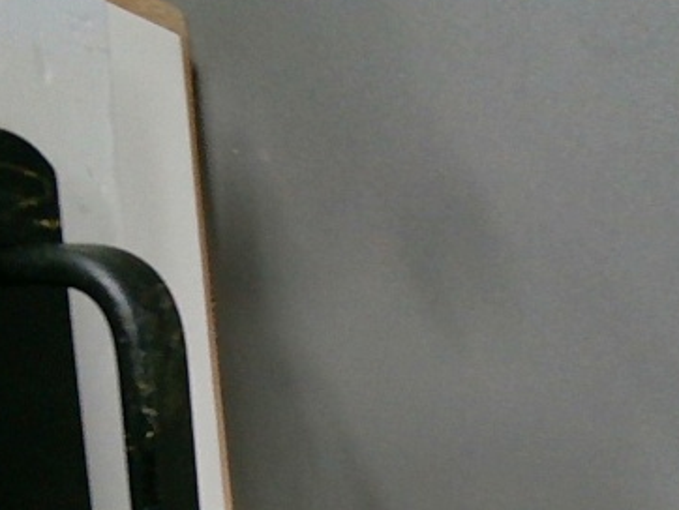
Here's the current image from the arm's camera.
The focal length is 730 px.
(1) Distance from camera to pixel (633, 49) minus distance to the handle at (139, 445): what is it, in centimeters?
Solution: by 12.2 cm
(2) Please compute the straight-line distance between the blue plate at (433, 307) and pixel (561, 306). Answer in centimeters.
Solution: I'd need a view that shows the blue plate, and this one doesn't.
